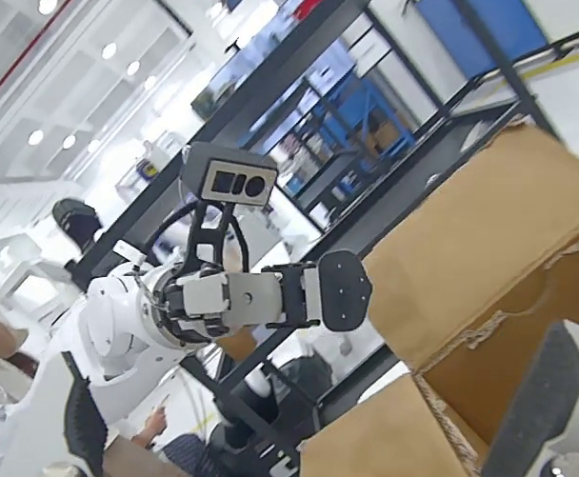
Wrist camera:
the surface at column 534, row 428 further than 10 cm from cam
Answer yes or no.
no

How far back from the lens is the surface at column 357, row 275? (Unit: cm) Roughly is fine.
Looks like 33 cm.

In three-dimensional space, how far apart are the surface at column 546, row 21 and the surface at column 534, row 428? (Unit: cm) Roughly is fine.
Looks like 391 cm.

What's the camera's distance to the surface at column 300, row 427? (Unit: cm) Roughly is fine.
Roughly 124 cm.

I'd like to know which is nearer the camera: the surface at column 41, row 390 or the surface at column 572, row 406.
The surface at column 572, row 406 is nearer the lens.

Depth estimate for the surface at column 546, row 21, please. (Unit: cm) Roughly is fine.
I'd say 322 cm.

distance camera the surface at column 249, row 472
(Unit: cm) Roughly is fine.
About 127 cm from the camera.

